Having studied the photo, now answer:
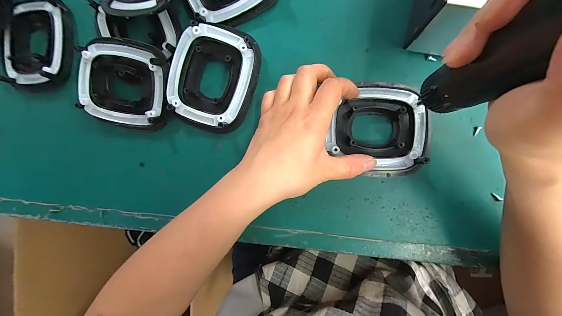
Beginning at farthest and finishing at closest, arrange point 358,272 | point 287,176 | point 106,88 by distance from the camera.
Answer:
point 358,272 → point 106,88 → point 287,176

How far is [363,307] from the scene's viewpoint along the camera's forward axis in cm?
28.2

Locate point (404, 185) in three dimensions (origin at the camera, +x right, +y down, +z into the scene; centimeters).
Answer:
(12.5, 2.8, 24.6)

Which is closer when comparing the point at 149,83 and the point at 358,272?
the point at 149,83

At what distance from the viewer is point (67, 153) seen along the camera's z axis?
0.531m

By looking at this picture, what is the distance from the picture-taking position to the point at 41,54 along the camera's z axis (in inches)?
11.13

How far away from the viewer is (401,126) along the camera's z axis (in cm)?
24.2

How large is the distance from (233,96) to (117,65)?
0.434 feet

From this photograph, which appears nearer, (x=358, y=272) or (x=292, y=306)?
(x=292, y=306)

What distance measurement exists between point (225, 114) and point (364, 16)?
17.8 centimetres

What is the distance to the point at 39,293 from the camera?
65.4 centimetres

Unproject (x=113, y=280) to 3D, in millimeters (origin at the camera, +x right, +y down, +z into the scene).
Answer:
(-167, 121, 240)

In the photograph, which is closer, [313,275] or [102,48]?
[102,48]

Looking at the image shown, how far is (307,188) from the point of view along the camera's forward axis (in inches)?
8.65

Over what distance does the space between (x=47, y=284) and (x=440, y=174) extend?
0.962m

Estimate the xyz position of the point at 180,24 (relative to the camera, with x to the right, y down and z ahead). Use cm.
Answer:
(-11.4, -15.1, 27.2)

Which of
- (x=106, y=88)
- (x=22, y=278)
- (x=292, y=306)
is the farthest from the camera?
(x=22, y=278)

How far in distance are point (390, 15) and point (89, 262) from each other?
99.1 centimetres

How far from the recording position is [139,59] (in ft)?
0.835

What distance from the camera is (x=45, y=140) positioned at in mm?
464

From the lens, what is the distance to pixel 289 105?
0.723 ft

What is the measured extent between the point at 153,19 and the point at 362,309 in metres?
0.408

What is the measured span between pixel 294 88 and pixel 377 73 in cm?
9.4
